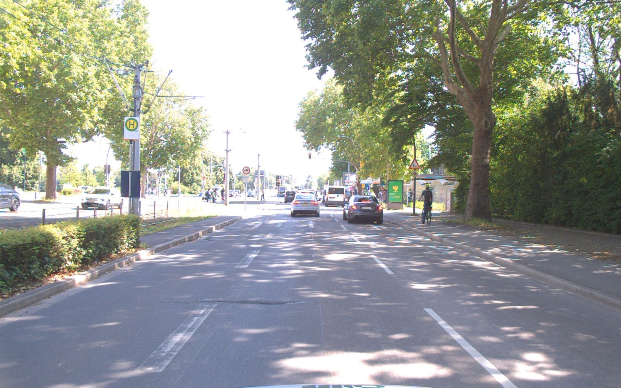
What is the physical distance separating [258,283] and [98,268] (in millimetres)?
3426

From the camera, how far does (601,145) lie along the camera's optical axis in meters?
19.2

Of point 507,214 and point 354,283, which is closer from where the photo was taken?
point 354,283

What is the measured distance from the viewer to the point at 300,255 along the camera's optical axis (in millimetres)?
12637

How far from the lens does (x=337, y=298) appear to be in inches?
304

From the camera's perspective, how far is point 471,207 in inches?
895

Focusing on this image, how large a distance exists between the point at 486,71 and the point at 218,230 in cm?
1325

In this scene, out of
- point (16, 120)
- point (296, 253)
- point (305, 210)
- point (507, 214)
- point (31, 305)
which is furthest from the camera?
point (16, 120)

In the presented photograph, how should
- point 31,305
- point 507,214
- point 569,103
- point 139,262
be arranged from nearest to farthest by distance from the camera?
point 31,305 → point 139,262 → point 569,103 → point 507,214

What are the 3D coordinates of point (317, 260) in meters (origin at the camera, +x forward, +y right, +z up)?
(11.81, 0.04, -1.50)

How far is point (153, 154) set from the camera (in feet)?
251

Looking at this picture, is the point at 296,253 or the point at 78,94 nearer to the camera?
the point at 296,253

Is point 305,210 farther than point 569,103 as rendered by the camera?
Yes

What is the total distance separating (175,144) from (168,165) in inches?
121

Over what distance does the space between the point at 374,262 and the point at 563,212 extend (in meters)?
13.3

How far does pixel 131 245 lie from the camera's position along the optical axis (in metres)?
13.0

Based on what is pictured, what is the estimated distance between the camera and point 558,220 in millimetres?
22759

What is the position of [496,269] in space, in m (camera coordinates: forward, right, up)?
(11.66, 4.05, -1.67)

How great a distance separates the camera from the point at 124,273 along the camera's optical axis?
1023 cm

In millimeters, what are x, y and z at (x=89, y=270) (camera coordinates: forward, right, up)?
(9919, -4303, -1449)

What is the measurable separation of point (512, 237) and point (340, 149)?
164 feet

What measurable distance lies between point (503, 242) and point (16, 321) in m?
13.7

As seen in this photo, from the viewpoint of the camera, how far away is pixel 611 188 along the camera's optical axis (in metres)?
18.1
